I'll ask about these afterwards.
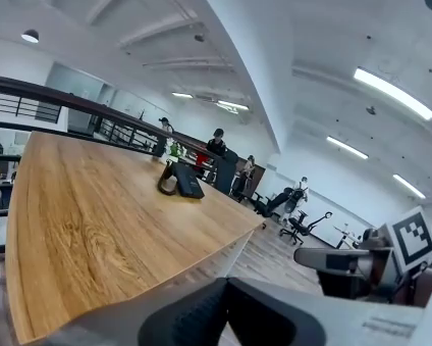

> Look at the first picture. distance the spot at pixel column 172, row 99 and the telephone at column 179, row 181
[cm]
~664 cm
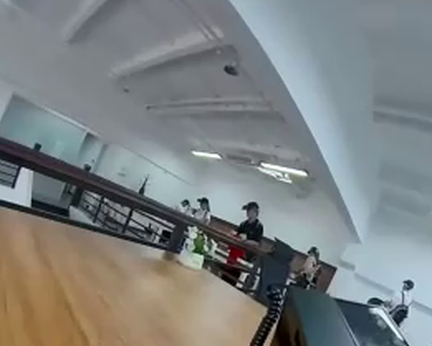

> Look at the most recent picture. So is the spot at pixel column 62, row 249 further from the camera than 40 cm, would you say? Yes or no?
Yes
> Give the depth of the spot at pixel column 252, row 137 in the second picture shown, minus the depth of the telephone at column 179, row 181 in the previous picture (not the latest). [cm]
532 cm
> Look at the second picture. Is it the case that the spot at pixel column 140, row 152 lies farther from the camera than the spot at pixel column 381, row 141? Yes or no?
Yes
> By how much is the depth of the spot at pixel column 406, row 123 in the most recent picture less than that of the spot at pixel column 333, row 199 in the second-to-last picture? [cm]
111 cm
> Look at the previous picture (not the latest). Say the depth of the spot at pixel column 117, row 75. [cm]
~479 cm
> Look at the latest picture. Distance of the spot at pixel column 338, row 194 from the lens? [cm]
~318 cm
